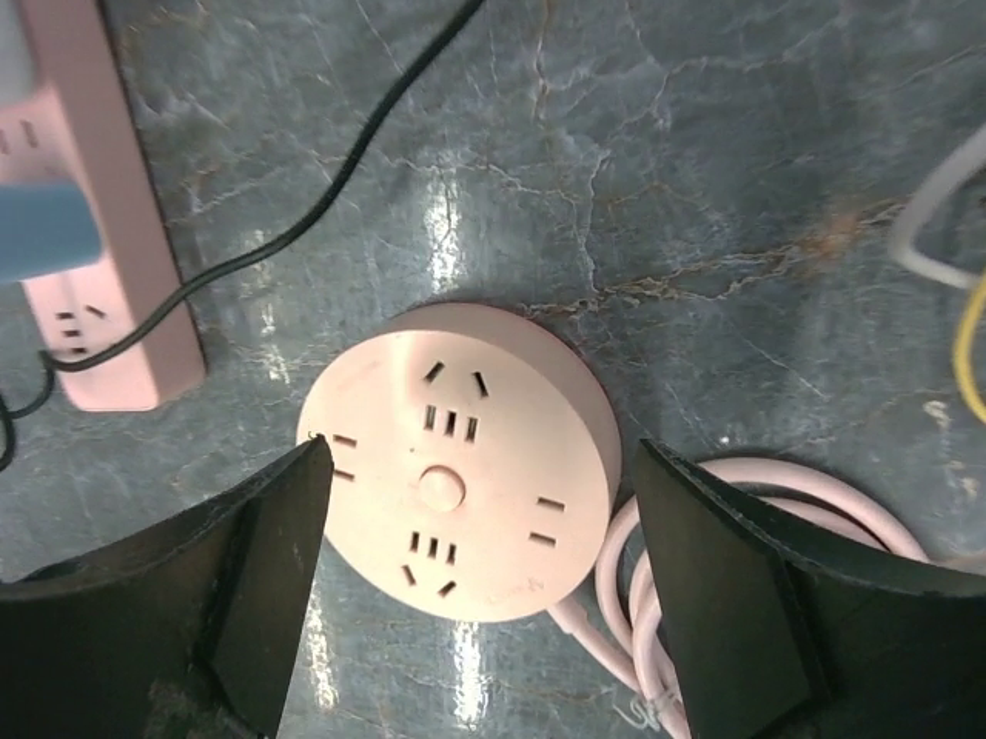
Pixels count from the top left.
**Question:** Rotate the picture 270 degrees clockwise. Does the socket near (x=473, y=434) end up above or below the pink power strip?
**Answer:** above

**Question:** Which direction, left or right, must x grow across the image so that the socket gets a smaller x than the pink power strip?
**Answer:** left

